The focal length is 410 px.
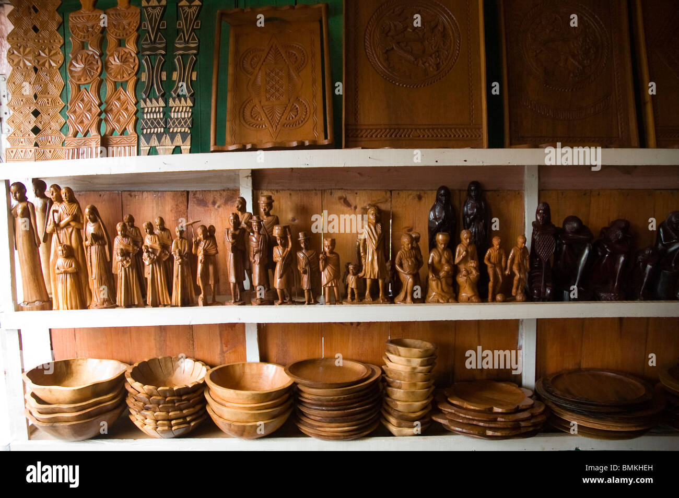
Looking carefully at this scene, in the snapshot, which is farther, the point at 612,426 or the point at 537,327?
the point at 537,327

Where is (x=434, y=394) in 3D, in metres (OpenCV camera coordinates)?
(0.37, 0.57, 1.61)

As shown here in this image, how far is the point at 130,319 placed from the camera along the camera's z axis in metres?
1.42

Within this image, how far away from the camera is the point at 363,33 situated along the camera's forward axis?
5.02 feet

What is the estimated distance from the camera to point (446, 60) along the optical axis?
1514 millimetres

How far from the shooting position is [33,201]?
1597 millimetres

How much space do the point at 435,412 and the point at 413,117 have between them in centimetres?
109

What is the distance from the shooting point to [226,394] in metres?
1.42

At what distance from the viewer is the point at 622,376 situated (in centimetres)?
165

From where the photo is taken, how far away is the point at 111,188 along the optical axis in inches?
65.2

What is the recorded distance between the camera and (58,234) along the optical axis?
149 centimetres

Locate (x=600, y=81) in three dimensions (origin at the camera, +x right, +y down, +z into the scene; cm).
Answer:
(98, -63, 154)

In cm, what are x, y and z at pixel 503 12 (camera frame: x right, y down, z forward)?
(62, -89, 154)

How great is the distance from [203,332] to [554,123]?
5.30 feet

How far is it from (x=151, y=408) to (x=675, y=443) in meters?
1.88

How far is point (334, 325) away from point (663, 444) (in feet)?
4.18

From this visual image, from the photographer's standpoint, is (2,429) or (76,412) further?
(2,429)

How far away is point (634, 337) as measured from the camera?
5.64 feet

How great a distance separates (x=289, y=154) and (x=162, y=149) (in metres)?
0.59

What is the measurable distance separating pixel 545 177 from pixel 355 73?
0.84 meters
